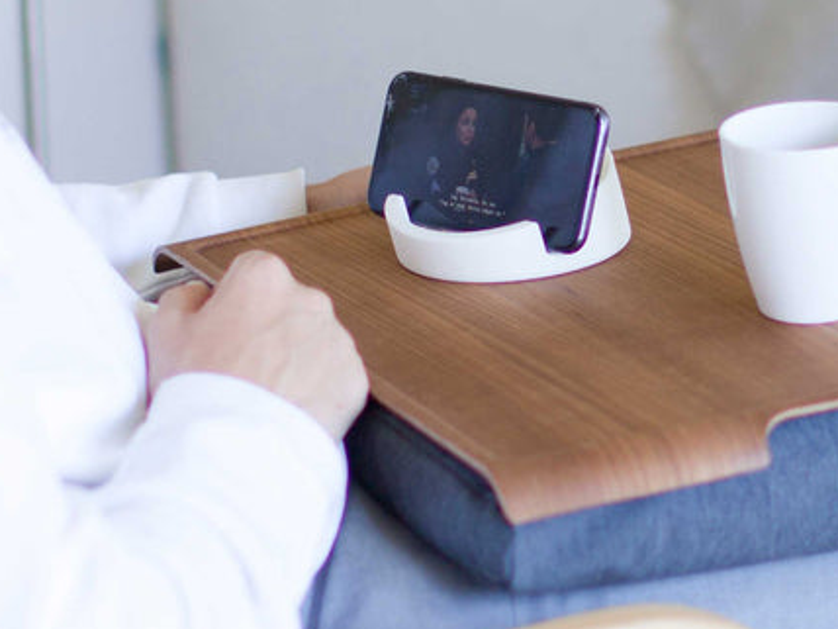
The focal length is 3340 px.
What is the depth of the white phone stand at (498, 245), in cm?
169.9
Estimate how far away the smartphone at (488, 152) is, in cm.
172.1
